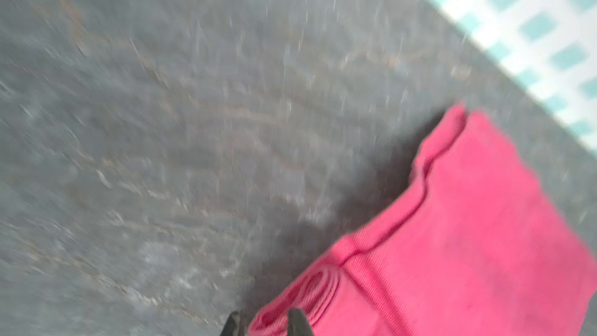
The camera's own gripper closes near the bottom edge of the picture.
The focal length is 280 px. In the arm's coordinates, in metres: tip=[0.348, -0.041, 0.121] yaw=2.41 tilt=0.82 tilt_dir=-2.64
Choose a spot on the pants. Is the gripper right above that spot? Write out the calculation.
Pants: pixel (465, 275)
Going straight down, the gripper lands at: (214, 295)
Offset right in the image ≈ 0.209 m
Offset up in the image ≈ 0.010 m
Image right, in the arm's axes = (cos(yaw), sin(yaw)) = (cos(2.41), sin(2.41)) = (-0.744, 0.668)
Image up, in the arm's axes = (-sin(yaw), cos(yaw)) = (-0.668, -0.744)
Move = offset right · image right + offset up · image up = 0.209 · (-0.744, 0.668) + 0.010 · (-0.668, -0.744) = (-0.162, 0.132) m
Target = tip + move = (0.348, -0.041) + (-0.162, 0.132) = (0.186, 0.091) m
Length of the move = √((-0.162)² + 0.132²) = 0.209 m
Lined up (within 0.02 m)? 0.209 ≥ 0.02, so no
